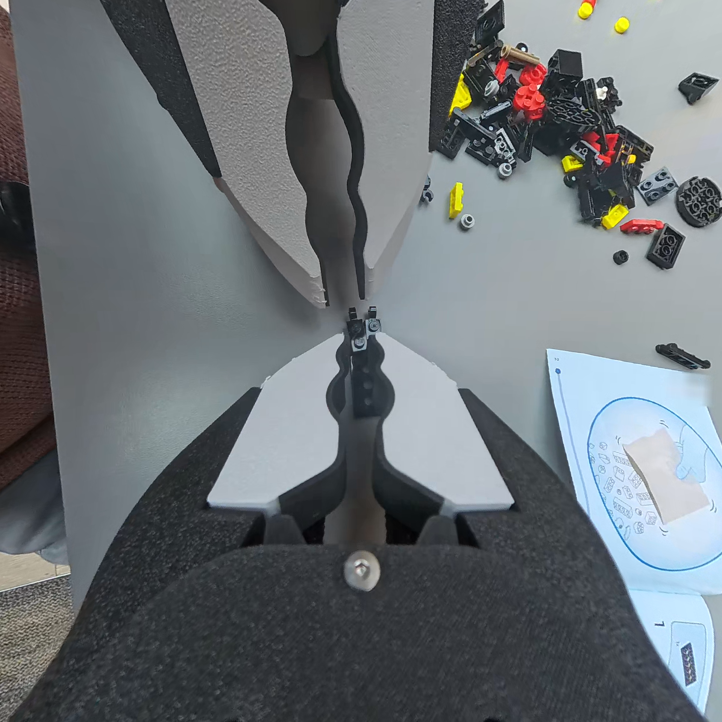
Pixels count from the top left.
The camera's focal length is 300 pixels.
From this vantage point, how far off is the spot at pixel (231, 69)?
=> 7.8 centimetres
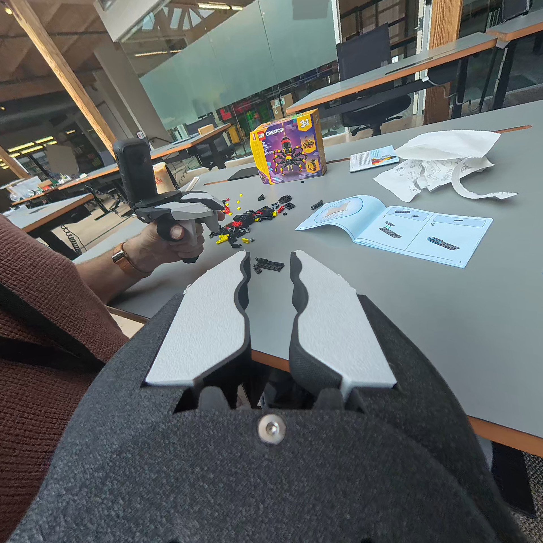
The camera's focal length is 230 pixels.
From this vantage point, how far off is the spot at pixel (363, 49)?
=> 205.2 centimetres
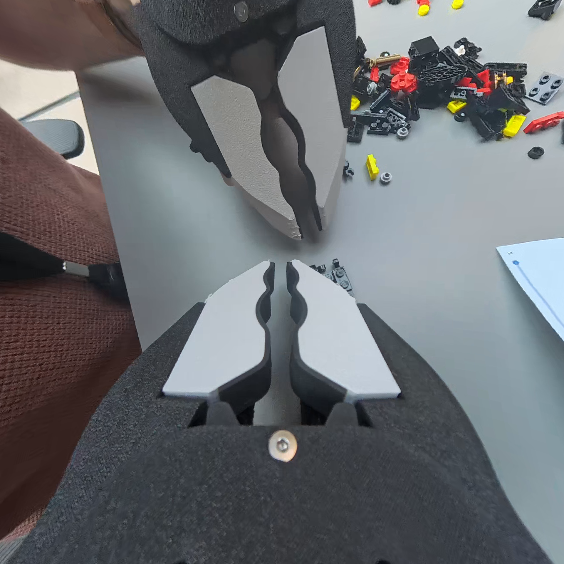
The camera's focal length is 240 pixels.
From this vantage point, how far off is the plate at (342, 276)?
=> 15.8 centimetres
